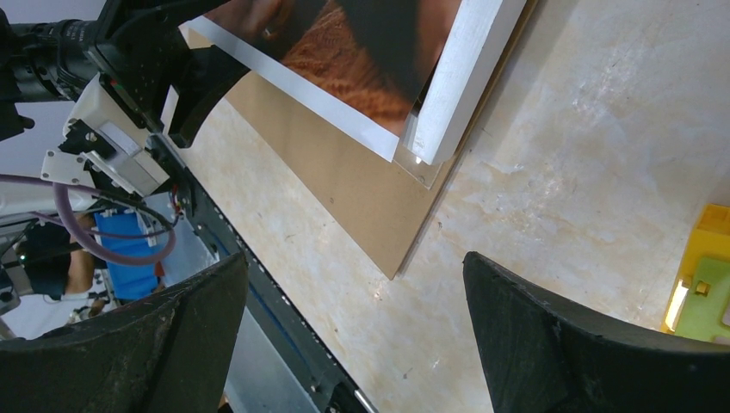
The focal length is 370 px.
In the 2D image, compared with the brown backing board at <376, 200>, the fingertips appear lower.
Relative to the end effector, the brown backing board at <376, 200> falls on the right.
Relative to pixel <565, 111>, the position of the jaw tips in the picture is lower.
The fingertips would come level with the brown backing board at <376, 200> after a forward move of 4.5 inches.
